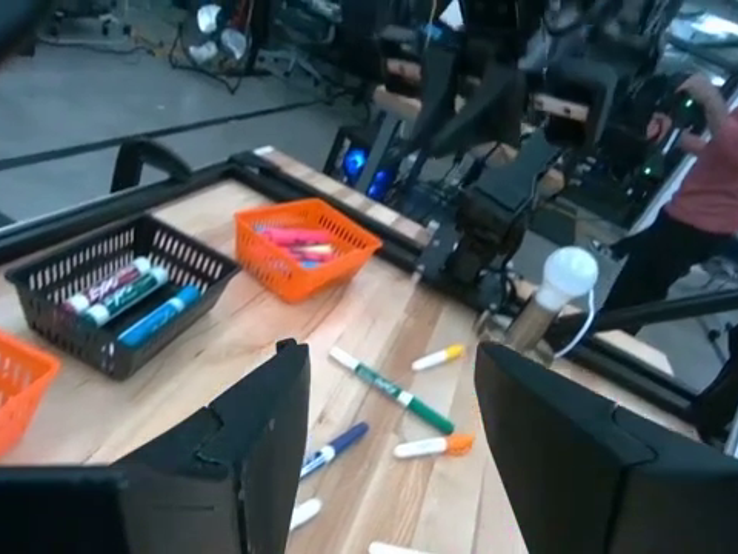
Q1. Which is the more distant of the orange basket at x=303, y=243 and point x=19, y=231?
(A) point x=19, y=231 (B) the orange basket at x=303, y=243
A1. B

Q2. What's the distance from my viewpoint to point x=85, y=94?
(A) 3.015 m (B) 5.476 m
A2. A

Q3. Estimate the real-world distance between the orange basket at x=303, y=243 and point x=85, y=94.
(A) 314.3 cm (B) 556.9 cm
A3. A

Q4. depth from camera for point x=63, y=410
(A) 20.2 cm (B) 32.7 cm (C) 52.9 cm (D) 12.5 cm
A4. B

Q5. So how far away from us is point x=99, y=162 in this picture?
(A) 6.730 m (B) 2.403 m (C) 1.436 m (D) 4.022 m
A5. B

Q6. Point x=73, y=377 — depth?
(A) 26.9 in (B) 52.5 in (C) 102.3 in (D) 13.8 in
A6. D

